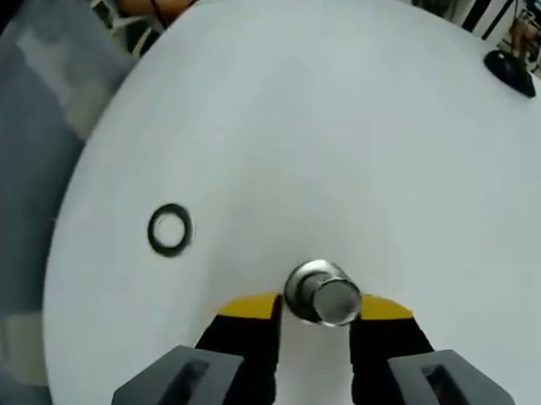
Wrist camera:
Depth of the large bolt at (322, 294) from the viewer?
75 mm
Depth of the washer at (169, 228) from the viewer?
152 mm
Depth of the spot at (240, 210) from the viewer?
153 mm
